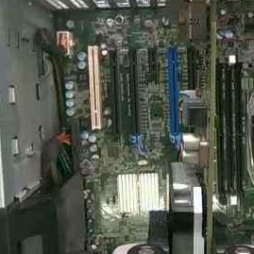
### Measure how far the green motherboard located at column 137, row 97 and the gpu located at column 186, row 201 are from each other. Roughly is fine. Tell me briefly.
Around 28 centimetres.

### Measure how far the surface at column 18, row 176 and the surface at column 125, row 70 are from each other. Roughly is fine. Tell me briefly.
Around 16 centimetres.

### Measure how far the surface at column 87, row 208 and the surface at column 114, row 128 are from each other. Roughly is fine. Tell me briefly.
Around 9 centimetres.

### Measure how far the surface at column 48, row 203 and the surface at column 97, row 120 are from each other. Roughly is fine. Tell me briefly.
Around 12 centimetres.

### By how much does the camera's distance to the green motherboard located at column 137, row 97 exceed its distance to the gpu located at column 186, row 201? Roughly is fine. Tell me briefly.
Around 27 centimetres deeper.

